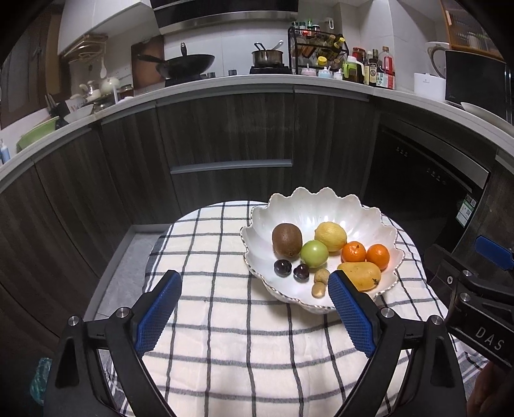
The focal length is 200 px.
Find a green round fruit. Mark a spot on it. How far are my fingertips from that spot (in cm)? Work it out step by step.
Where the fingertips would meet: at (254, 269), depth ≈ 13.1 cm
Green round fruit: at (314, 252), depth ≈ 30.6 cm
Ahead = object depth - fingertip depth = 30.6 - 13.1 = 17.5 cm
Right of the fingertips ≈ 9.7 cm
Down from the fingertips ≈ 2.1 cm
Straight-line distance = sqrt(ahead^2 + right^2 + down^2) = sqrt(17.5^2 + 9.7^2 + 2.1^2) = 20.1 cm
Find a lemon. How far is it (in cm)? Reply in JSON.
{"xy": [329, 233], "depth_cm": 32.8}
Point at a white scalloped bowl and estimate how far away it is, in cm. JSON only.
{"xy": [305, 209], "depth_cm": 42.2}
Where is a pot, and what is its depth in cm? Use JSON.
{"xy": [265, 57], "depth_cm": 74.4}
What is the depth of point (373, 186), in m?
0.84
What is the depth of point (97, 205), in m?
0.77
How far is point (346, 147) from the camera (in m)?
0.81
